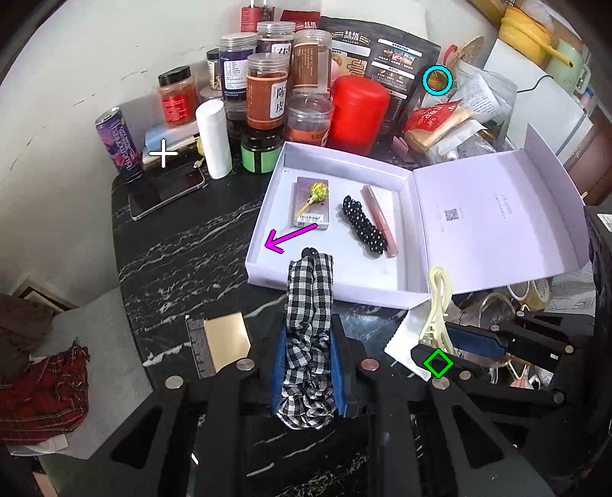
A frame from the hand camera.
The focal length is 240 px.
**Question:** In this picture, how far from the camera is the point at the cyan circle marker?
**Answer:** 17.0 inches

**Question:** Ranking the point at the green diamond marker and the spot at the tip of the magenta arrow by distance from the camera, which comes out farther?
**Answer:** the spot at the tip of the magenta arrow

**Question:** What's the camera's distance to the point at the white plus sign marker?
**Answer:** 13.9 inches

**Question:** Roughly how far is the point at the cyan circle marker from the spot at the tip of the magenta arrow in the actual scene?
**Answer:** 25.3 inches

